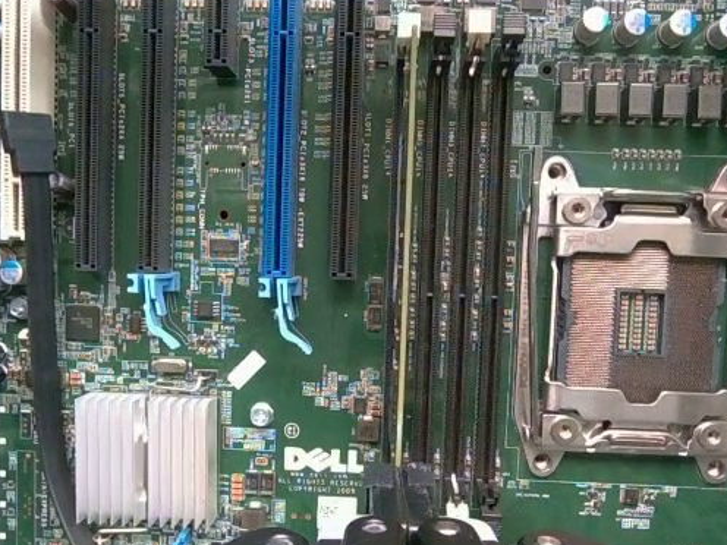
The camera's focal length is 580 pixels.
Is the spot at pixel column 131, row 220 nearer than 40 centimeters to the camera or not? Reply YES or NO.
YES.

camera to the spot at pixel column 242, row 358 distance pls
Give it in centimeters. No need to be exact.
19

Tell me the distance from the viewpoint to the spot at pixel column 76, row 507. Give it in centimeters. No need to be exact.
18

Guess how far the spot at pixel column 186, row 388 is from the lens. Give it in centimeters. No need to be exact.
19

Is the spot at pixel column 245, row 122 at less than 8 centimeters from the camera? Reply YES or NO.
NO.

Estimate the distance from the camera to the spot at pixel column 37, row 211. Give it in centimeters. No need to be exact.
18

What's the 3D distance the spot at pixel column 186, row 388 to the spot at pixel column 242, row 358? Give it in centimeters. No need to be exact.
2

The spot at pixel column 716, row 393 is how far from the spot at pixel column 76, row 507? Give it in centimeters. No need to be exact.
21

